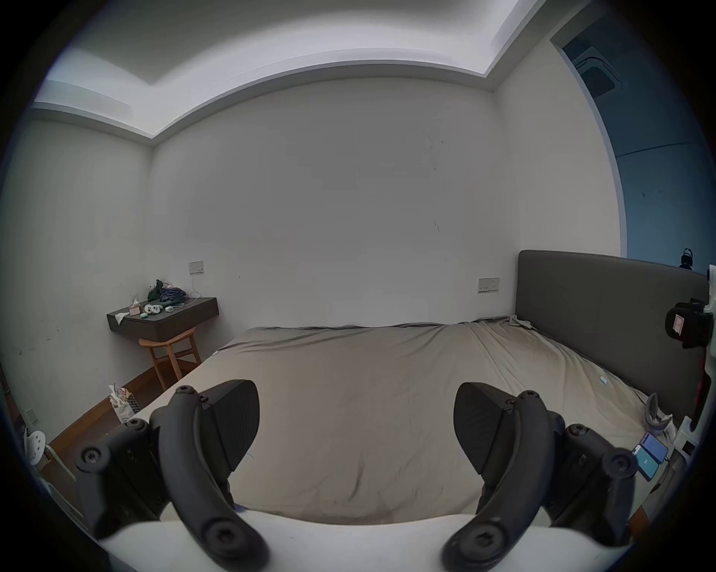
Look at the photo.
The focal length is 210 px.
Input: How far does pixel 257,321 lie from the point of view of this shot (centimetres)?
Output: About 142.6 cm.
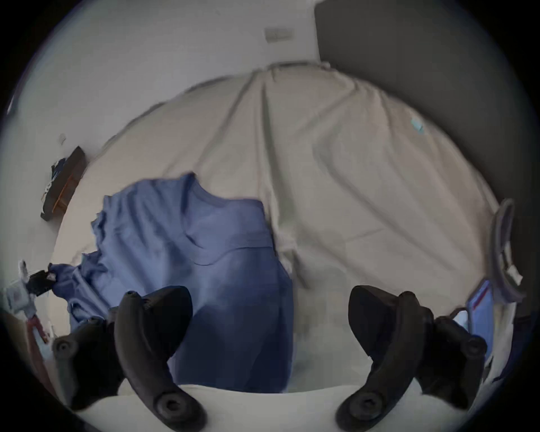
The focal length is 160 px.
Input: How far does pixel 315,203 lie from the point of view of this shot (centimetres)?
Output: About 18.3 cm.
